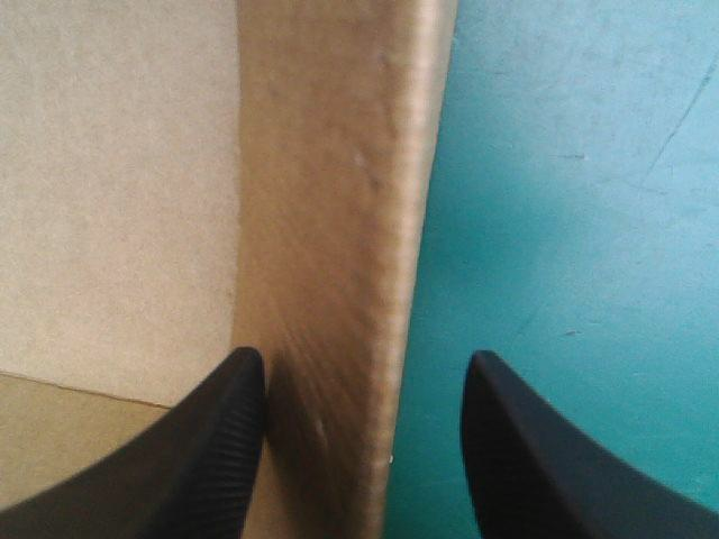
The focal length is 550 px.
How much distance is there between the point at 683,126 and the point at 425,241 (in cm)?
7.8

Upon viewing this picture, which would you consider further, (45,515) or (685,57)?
(685,57)

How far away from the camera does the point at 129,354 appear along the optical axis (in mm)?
201

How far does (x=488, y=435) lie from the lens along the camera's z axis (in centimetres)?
10.2

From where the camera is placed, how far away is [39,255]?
19.6 cm

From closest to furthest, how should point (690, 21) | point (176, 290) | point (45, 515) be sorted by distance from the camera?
1. point (45, 515)
2. point (690, 21)
3. point (176, 290)

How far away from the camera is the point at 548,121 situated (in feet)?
0.52

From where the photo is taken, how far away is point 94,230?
18.9 cm

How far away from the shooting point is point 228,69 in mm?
167

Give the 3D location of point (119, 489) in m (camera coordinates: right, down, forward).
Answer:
(-0.029, 0.030, 0.068)

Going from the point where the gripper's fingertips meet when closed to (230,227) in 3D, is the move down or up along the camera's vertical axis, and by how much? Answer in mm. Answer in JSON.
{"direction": "up", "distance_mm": 37}

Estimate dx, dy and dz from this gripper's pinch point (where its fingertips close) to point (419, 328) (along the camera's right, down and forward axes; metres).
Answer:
(0.019, -0.004, 0.060)

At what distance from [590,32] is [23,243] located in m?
0.19

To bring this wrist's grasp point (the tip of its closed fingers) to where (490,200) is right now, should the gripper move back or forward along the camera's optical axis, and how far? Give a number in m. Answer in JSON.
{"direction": "forward", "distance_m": 0.045}

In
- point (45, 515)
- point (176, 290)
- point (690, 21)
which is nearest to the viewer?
point (45, 515)

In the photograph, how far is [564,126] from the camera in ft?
0.52

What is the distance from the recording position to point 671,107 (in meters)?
0.15

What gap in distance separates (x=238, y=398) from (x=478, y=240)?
9.8 cm

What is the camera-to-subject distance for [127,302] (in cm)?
19.5

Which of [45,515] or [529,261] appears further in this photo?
[529,261]

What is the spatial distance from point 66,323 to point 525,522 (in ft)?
0.58

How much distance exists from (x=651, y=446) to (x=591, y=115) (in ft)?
0.35

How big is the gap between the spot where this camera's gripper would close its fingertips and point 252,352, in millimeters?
26

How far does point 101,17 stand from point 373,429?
0.15m

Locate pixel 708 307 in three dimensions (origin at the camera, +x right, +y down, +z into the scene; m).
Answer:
(0.103, 0.019, 0.164)

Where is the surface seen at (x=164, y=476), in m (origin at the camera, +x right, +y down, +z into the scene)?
(-0.025, 0.030, 0.072)

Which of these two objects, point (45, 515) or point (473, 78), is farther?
point (473, 78)
